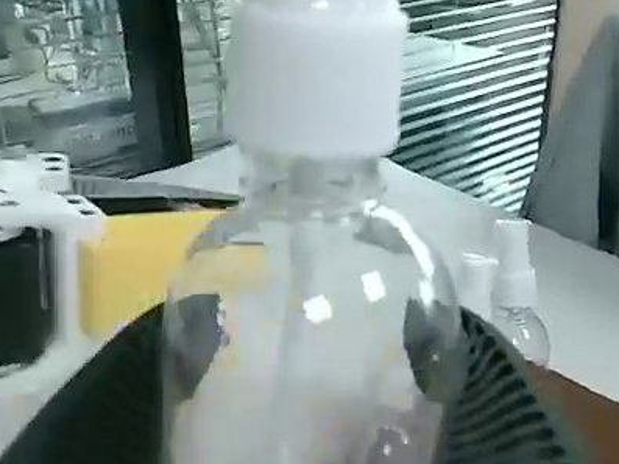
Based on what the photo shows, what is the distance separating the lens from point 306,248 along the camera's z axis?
0.10 meters

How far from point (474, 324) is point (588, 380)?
17.61 inches

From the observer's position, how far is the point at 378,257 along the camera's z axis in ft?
0.33

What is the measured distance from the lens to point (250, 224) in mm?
99

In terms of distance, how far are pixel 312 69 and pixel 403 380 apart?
0.148 ft

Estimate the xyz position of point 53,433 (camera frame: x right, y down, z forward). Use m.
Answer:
(-0.032, 0.025, 0.091)

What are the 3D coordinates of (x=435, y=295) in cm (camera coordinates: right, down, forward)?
(1.9, 0.9, 10.5)

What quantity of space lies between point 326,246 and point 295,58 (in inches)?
1.03

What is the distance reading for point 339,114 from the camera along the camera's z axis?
0.292 ft

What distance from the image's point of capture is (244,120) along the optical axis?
0.09m

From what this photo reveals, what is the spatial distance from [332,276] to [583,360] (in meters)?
0.49

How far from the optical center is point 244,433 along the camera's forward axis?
9.9 cm

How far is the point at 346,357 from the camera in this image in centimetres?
9.7

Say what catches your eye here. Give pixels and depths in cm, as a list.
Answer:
- bottle (314,337): 9.7 cm

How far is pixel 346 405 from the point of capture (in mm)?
98
